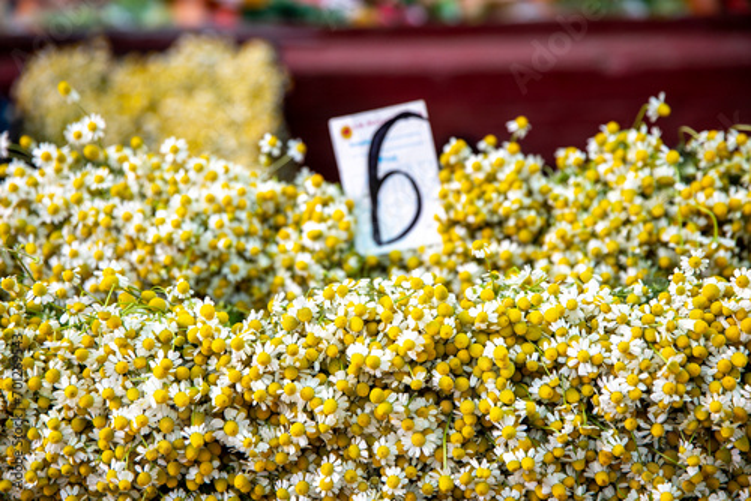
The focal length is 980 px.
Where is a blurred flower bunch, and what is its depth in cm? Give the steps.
Position in the image: (162, 93)
Opposite edges: (15, 87), (283, 96)
Apparent size = √((283 − 15)² + (96 − 87)²) = 268 px
True size ≈ 26.4 cm
Distance from the camera = focal length × true size / apparent size = 980 × 26.4 / 268 = 96.5 cm
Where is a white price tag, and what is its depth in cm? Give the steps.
Position in the image: (389, 176)
Opposite edges: (379, 110), (400, 249)
Apparent size = √((400 − 379)² + (249 − 110)²) = 141 px
True size ≈ 9.4 cm
Distance from the camera = focal length × true size / apparent size = 980 × 9.4 / 141 = 65.3 cm
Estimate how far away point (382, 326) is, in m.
0.527
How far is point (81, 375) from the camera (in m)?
0.526
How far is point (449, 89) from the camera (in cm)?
107.2
